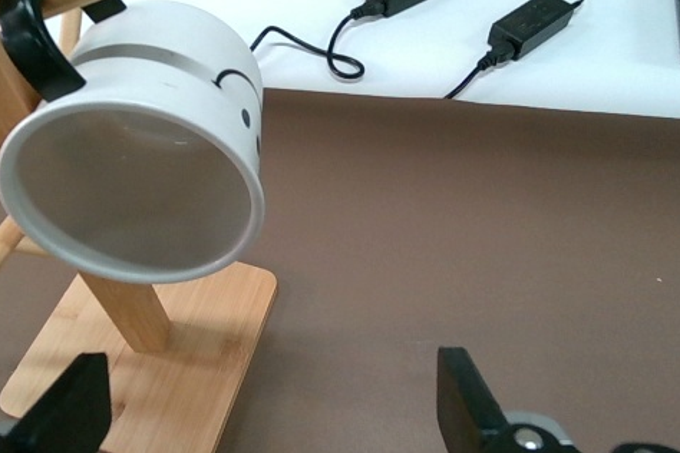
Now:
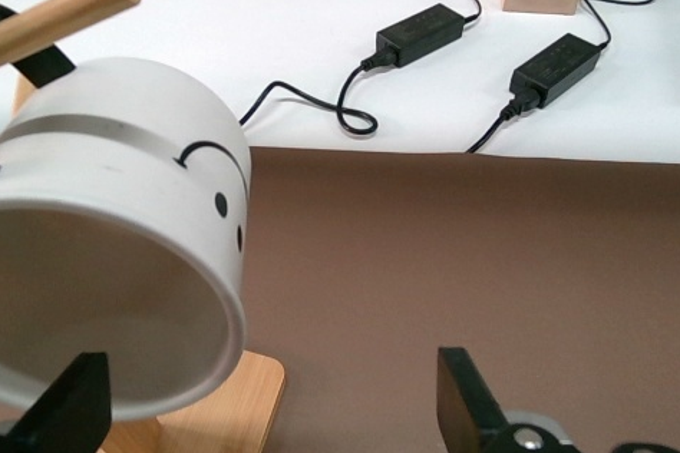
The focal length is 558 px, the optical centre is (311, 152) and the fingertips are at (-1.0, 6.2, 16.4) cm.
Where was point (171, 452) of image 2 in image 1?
[179, 342]
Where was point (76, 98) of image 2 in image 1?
[135, 31]
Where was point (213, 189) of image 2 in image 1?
[240, 106]
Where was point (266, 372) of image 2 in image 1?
[260, 280]
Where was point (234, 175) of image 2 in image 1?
[253, 97]
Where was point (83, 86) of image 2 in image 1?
[139, 22]
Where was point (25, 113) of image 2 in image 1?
[92, 41]
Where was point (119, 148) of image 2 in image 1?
[173, 70]
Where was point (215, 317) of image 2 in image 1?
[240, 202]
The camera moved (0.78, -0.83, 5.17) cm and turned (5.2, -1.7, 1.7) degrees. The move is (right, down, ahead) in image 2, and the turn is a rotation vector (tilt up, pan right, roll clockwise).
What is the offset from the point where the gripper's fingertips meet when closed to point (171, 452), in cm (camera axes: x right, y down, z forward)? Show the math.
In image 1: (179, 342)
Lens distortion: small
Without the rotation = (179, 342) rotated by (-5.2, 1.7, -1.7) degrees = (199, 403)
Shift in y = 403 - 452 = -49 px
Pixels from centre = 403 - 152 = 251 px
Depth = (focal length * move down - pixels from centre * move ahead) / shift = (558 * (-0.83) - 251 * 5.17) / (-49) = (-463.14 - 1297.67) / (-49) = -1760.81 / (-49) = 35.9 cm
Right of the camera ≈ -9.1 cm
Down from the camera ≈ 19.5 cm
From the fingertips = (right, down, depth) - fingertips = (-9.1, 19.5, 35.9) - (-1.0, 6.2, 16.4) = (-8.1, 13.3, 19.5) cm
Is that point where the fingertips would close? no
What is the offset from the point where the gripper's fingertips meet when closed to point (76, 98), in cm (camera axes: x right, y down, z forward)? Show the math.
In image 1: (135, 31)
Lens distortion: small
Without the rotation = (135, 31) rotated by (-5.2, 1.7, -1.7) degrees = (153, 89)
Shift in x = 153 - 76 = 77 px
Pixels from centre = 153 - 311 = -158 px
Depth = (focal length * move right - pixels from centre * move ahead) / shift = (558 * 0.78 - (-158) * 5.17) / 77 = (435.24 - (-816.86)) / 77 = 1252.1 / 77 = 16.3 cm
Right of the camera = (x - centre x) * depth / focal length = (76 - 311) * 16.3 / 558 = -6.9 cm
Down from the camera = (y - centre y) * depth / focal length = (98 - 152) * 16.3 / 558 = -1.6 cm
From the fingertips = (right, down, depth) - fingertips = (-6.9, -1.6, 16.3) - (-1.0, 6.2, 16.4) = (-5.9, -7.8, -0.1) cm
Is that point where the fingertips would close? no
